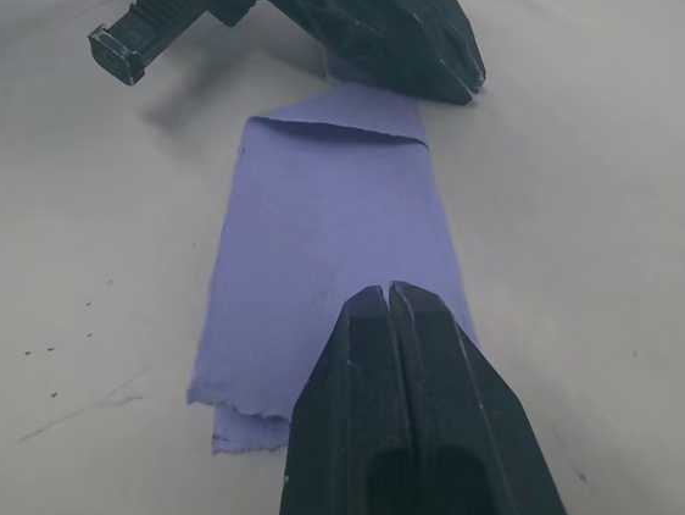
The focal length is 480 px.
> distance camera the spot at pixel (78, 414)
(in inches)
4 inches
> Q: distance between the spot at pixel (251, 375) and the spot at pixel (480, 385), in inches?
2 inches
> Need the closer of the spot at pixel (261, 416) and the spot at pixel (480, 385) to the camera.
the spot at pixel (480, 385)
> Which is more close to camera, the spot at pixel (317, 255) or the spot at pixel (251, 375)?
the spot at pixel (251, 375)
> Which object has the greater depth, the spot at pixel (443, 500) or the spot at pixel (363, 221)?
the spot at pixel (363, 221)
